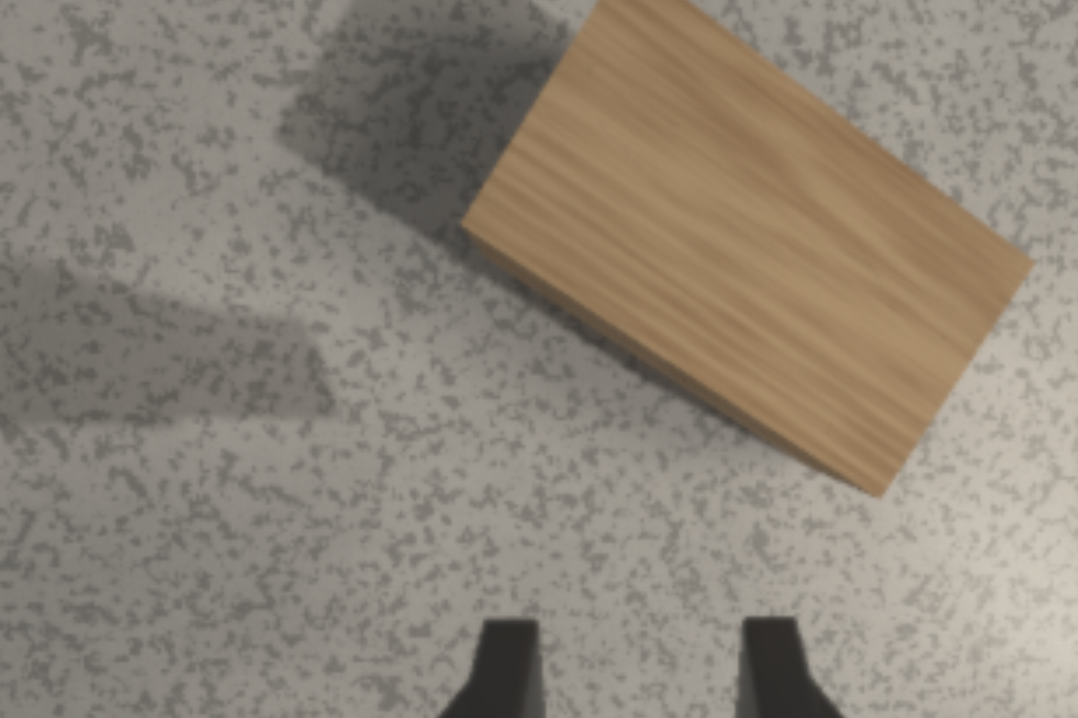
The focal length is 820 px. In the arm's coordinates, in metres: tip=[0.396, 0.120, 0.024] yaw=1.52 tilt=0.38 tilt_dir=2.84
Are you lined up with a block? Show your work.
Block: pixel (743, 236)
Spot straight below the gripper: (605, 532)
Offset right in the image ≈ 0.017 m
Offset up in the image ≈ 0.050 m
Image right, in the arm's axes = (cos(yaw), sin(yaw)) = (cos(1.52), sin(1.52)) = (0.051, 0.999)
Image up, in the arm's axes = (-sin(yaw), cos(yaw)) = (-0.999, 0.051)
Move = offset right × image right + offset up × image up = 0.017 × (0.051, 0.999) + 0.050 × (-0.999, 0.051) = (-0.049, 0.020) m
New position = tip + move = (0.396, 0.120) + (-0.049, 0.020) = (0.347, 0.140) m
Distance to move = √((-0.049)² + 0.020²) = 0.053 m
Lined up (within 0.02 m)? 0.053 ≥ 0.02, so no
